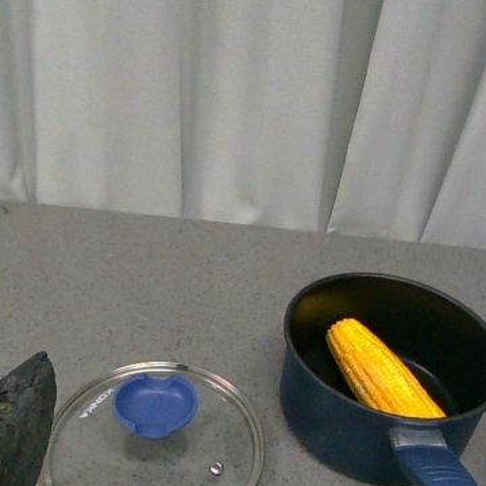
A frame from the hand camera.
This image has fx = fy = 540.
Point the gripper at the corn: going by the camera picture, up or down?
Down

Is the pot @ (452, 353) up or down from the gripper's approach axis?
Down

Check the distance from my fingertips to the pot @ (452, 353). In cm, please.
41.0cm

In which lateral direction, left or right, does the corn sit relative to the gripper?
Right

